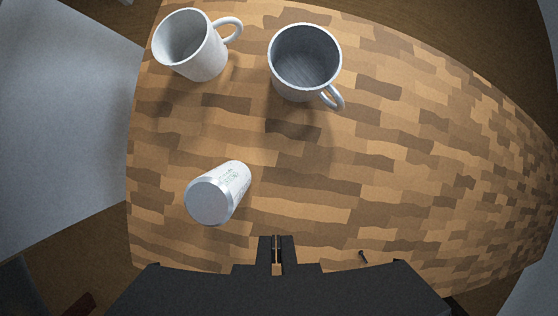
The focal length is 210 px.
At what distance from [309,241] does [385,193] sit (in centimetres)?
15.5

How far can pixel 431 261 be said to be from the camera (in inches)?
13.48

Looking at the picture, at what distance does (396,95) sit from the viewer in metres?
0.305

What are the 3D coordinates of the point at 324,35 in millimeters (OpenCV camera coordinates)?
(55, -150, 221)

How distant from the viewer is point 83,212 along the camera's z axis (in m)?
0.439

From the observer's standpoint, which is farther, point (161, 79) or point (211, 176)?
point (161, 79)

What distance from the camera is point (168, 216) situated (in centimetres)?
33.3

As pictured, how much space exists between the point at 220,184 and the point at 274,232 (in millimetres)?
181

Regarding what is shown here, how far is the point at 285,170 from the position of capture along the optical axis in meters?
0.321

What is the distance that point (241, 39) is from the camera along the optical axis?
0.298 meters

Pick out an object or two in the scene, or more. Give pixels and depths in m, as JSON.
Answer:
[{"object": "mug", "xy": [305, 64], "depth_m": 0.298}, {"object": "bolt", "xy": [362, 256], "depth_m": 0.331}, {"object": "can", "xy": [217, 193], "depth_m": 0.189}]

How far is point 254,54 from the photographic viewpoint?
0.987 feet

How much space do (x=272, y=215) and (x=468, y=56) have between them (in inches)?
76.15

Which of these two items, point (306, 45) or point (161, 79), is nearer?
point (306, 45)

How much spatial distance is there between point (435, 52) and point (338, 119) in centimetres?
26.0

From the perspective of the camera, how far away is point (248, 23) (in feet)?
0.965

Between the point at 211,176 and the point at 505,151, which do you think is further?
the point at 505,151

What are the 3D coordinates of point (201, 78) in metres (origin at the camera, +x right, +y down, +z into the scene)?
(-0.116, -0.120, 0.285)
